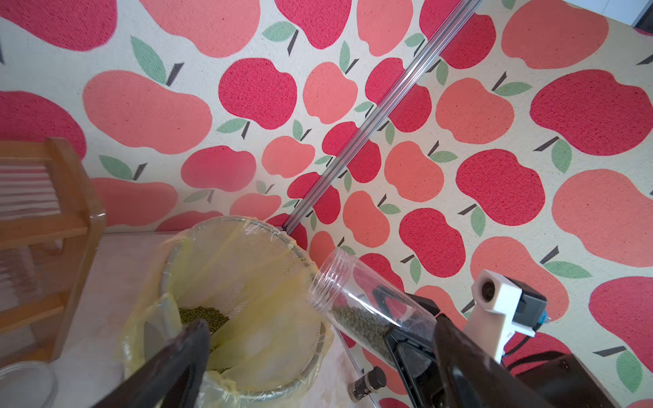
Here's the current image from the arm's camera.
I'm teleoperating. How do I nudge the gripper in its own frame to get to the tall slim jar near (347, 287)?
right: 0.9 inches, down: 2.9 inches, forward: 3.6 inches

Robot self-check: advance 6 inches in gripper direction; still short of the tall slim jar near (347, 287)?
no

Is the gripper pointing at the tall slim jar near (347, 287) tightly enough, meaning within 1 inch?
no

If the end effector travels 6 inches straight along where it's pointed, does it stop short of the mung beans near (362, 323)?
no

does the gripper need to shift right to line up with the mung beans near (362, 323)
yes

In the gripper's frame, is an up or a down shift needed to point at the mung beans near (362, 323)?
down

